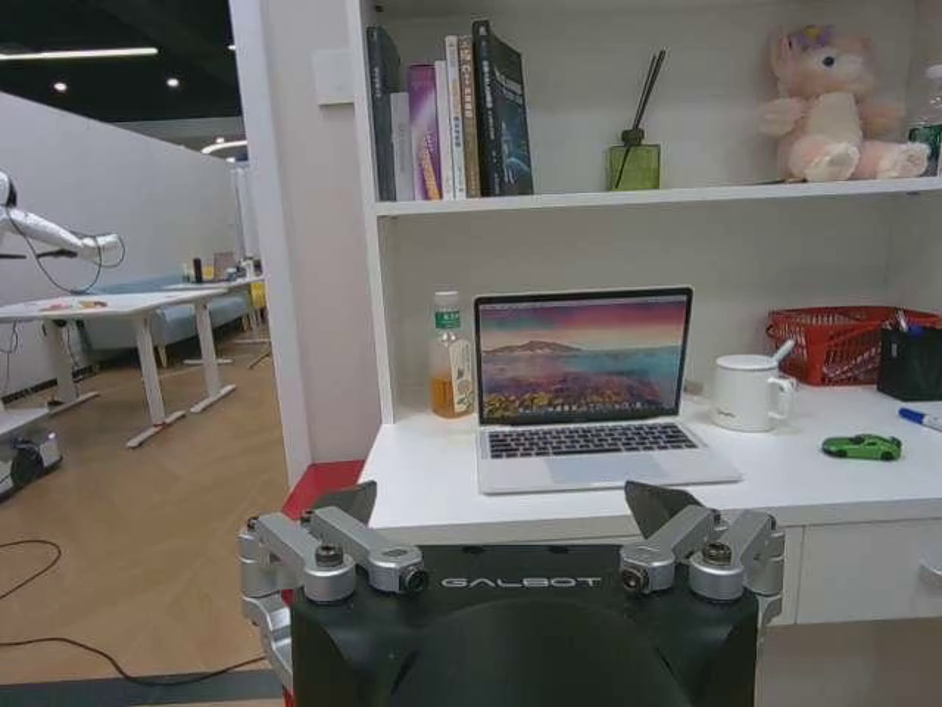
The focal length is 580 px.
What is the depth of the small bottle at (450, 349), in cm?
95.1
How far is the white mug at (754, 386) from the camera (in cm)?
82.0
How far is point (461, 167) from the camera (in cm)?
89.8
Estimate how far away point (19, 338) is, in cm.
388.9
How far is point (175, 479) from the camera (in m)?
2.662
